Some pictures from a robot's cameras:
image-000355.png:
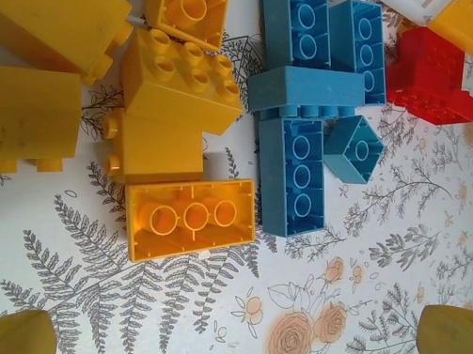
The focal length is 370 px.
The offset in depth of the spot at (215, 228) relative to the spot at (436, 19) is -8.1 centimetres.
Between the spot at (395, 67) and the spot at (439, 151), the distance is 11.4 centimetres.
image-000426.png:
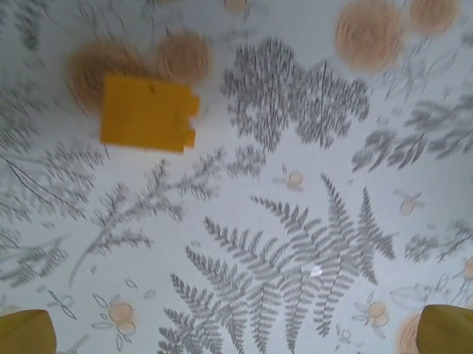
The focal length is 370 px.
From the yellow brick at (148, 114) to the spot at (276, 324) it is 14.5 centimetres.
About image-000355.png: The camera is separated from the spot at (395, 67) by 26.7 centimetres.
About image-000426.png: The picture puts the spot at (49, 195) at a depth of 19.3 centimetres.
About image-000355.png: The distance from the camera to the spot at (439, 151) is 33.8 centimetres.
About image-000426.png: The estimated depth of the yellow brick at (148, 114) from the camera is 16.6 centimetres.
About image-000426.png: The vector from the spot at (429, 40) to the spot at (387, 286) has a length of 14.9 centimetres.
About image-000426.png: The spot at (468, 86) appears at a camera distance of 22.4 centimetres.
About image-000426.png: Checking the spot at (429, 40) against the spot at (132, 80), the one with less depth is the spot at (132, 80).
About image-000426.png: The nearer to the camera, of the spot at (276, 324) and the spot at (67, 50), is the spot at (67, 50).
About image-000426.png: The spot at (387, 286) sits 22.8 centimetres from the camera.
